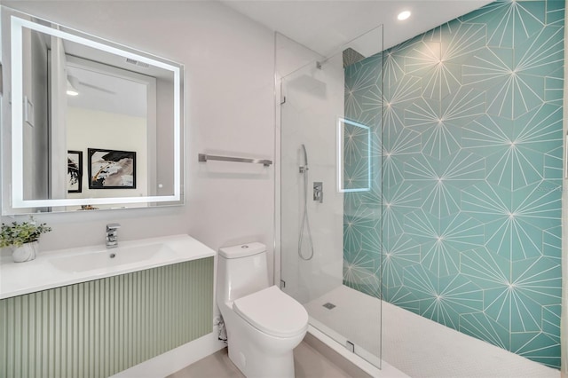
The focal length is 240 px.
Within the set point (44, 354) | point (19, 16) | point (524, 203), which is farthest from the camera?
point (524, 203)

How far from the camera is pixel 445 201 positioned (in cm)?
198

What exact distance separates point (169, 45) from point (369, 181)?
5.19 ft

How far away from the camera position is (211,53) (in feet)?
5.58

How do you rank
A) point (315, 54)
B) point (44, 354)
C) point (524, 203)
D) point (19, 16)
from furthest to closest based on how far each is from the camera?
point (315, 54), point (524, 203), point (19, 16), point (44, 354)

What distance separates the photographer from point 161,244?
1411 millimetres

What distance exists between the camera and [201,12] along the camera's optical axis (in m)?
1.65

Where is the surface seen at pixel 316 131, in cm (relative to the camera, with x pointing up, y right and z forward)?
(46, 26, 194)

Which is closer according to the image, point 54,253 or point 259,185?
point 54,253

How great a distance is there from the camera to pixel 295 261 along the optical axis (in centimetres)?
207

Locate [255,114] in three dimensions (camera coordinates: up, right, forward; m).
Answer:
(0.60, -0.23, 1.93)

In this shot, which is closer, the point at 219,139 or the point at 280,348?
the point at 280,348

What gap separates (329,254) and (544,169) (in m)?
1.53

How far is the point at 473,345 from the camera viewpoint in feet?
5.79

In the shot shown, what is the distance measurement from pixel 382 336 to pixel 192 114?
2.16 meters

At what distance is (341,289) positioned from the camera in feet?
6.09

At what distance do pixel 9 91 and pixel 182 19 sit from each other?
1008 millimetres

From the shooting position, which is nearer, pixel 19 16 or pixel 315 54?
pixel 19 16

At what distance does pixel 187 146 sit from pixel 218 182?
0.32 m

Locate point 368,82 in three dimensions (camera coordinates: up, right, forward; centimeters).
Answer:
(76, 61, 172)

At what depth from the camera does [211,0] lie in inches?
66.9

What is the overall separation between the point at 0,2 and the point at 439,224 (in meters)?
2.99

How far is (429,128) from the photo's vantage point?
2.05m
